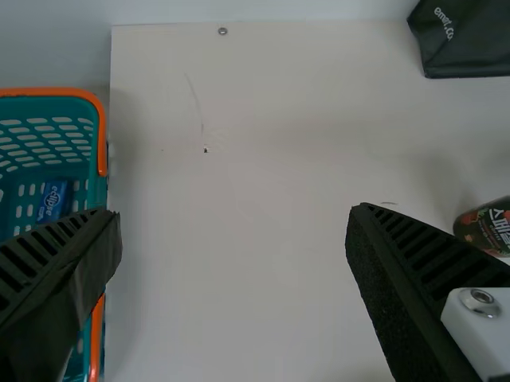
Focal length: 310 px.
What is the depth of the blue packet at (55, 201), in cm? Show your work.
True span ≈ 4.2 cm
Edge pixels: (40, 201), (66, 202)
Span in the image = √((66 - 40)² + (202 - 201)²) = 26 px
Distance = focal length · true span / span in the image = 310 · 4.2 / 26 = 50.1 cm
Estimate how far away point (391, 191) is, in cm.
42.7
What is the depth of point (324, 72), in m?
0.480
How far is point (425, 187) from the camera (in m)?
0.433
